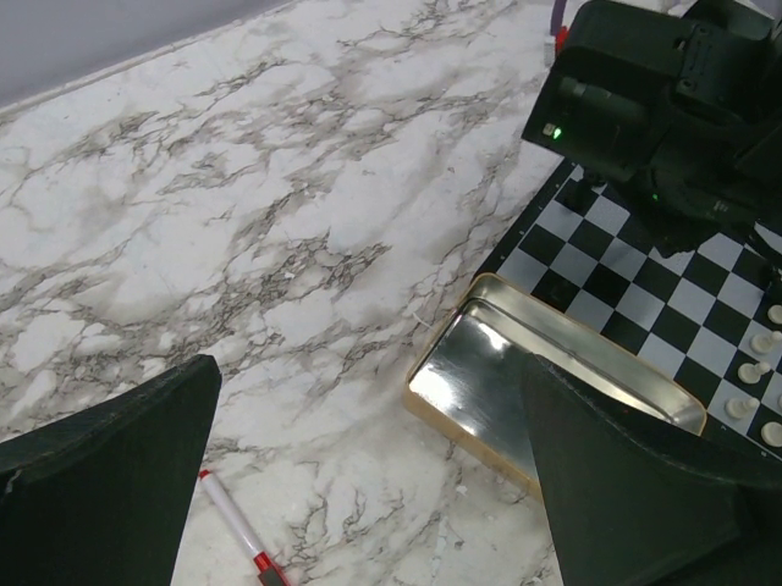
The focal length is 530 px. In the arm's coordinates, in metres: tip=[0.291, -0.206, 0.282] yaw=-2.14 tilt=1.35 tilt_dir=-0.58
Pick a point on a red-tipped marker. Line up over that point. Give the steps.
Red-tipped marker: at (246, 540)
Going straight down, the gripper lands at: (369, 493)
Error right in the image ≈ -0.084 m
Error up in the image ≈ -0.031 m
Image right, in the arm's axes = (cos(yaw), sin(yaw)) = (cos(-2.14), sin(-2.14)) = (-0.539, -0.842)
Image up, in the arm's axes = (-sin(yaw), cos(yaw)) = (0.842, -0.539)
Move = error right × image right + error up × image up = -0.084 × (-0.539, -0.842) + (-0.031) × (0.842, -0.539) = (0.019, 0.087) m
New position = tip + move = (0.291, -0.206) + (0.019, 0.087) = (0.310, -0.119) m
Distance to move = √(0.019² + 0.087²) = 0.089 m
Lined up already (within 0.02 m)? 0.089 ≥ 0.02, so no
